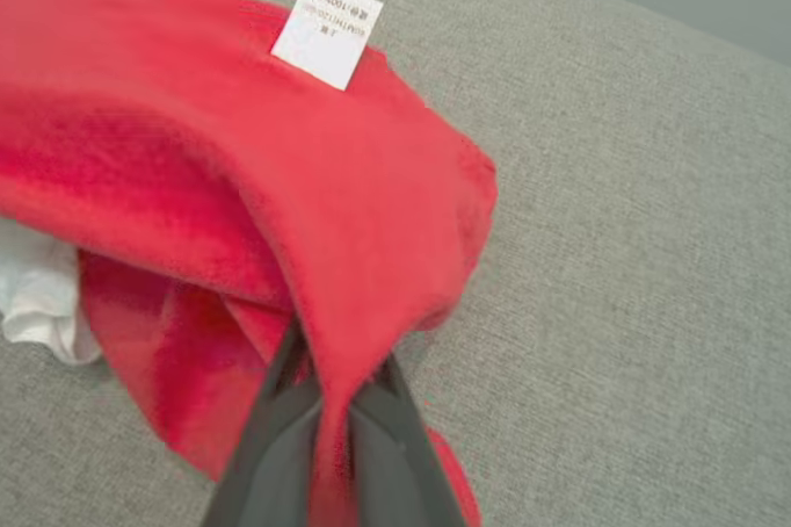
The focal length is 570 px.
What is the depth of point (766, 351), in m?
0.212
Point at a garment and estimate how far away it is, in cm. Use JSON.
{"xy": [94, 145], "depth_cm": 12.0}
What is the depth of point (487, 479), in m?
0.182
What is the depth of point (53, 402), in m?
0.182
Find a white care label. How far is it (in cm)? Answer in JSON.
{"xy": [320, 41], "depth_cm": 18.0}
